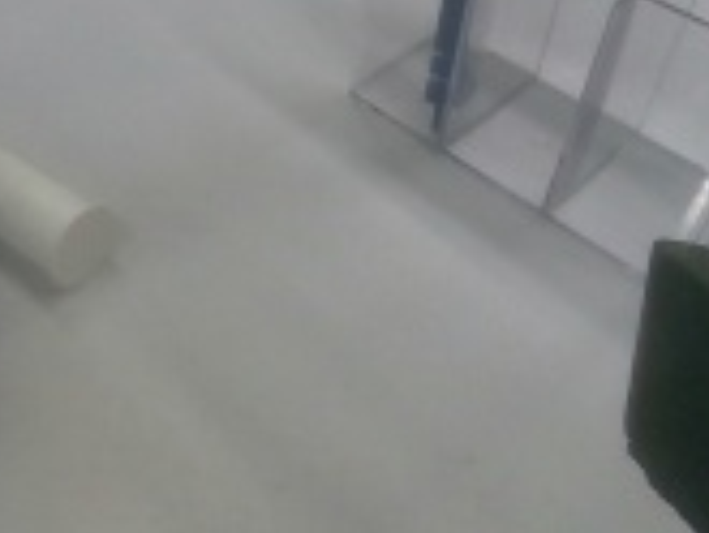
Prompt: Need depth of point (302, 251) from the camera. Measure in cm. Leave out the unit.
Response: 28.7

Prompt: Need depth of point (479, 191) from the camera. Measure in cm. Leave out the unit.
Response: 31.3

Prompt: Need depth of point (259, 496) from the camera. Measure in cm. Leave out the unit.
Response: 23.4

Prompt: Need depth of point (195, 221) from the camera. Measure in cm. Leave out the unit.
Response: 29.1

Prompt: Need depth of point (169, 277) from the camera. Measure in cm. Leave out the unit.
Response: 27.6

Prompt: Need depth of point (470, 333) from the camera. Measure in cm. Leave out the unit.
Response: 27.4

